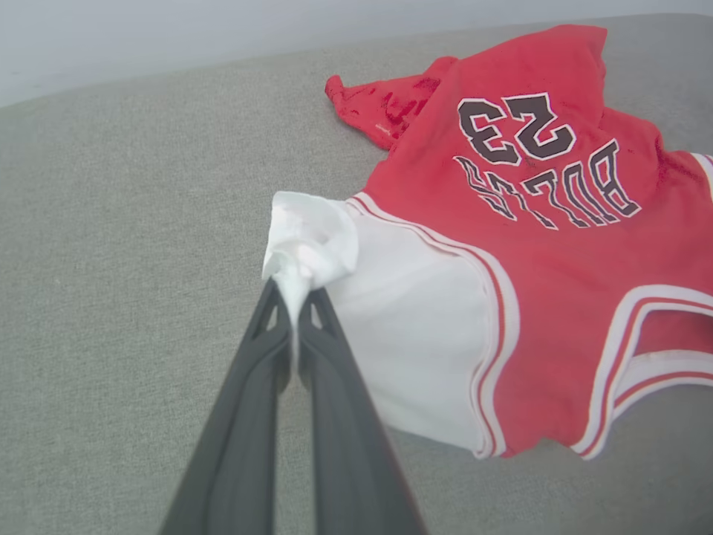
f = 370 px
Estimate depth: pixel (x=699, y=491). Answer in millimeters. 233 mm from the camera.
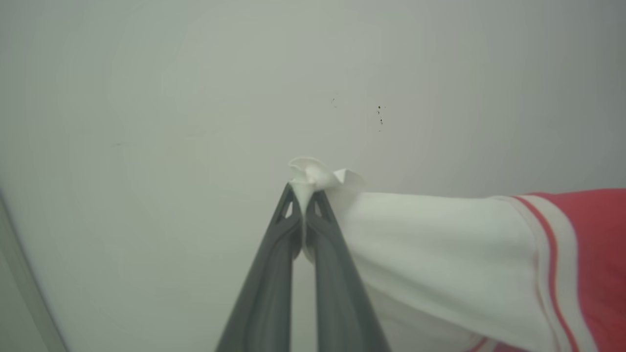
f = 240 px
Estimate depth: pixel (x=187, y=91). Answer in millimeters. 446 mm from the camera.
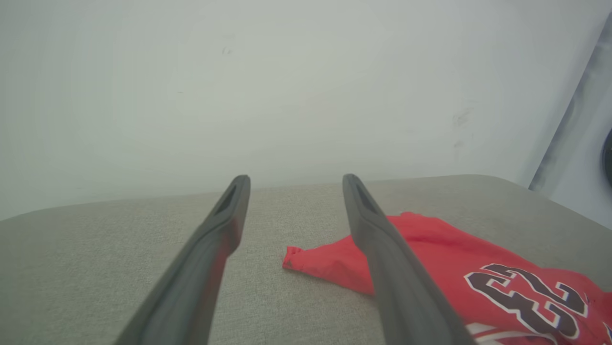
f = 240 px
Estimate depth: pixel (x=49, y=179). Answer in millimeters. 528 mm from the camera.
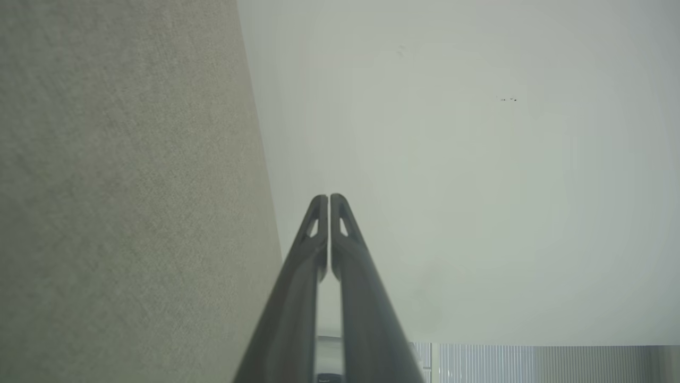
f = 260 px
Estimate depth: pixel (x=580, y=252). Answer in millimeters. 738 mm from the camera.
